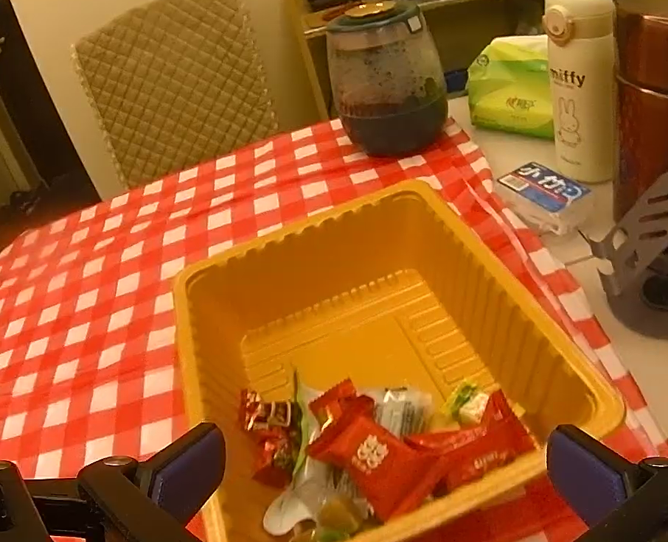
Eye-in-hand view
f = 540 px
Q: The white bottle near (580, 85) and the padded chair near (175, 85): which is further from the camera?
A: The padded chair
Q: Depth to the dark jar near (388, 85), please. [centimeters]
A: ~55.7 cm
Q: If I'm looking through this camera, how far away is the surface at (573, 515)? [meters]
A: ~0.258 m
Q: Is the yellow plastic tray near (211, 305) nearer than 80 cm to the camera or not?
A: Yes
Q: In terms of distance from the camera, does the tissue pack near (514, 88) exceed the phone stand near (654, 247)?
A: Yes
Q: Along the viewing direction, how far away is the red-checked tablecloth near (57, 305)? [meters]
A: ~0.577 m
